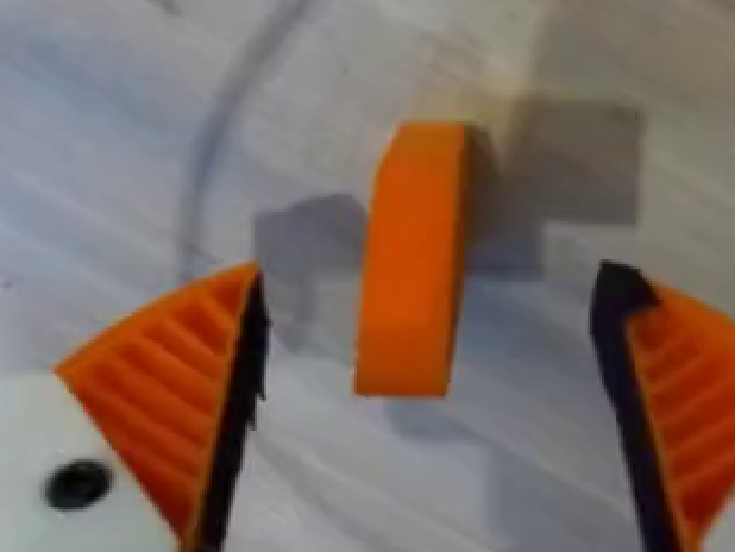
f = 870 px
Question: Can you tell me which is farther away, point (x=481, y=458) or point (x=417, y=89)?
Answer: Point (x=481, y=458) is further away.

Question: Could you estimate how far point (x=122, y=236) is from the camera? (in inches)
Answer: It's about 10.8 inches away.

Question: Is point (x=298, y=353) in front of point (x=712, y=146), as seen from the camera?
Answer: Nope.

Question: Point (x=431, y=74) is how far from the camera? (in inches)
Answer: Looks like 9.5 inches.

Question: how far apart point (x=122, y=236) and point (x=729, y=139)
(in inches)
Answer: That's roughly 7.2 inches.

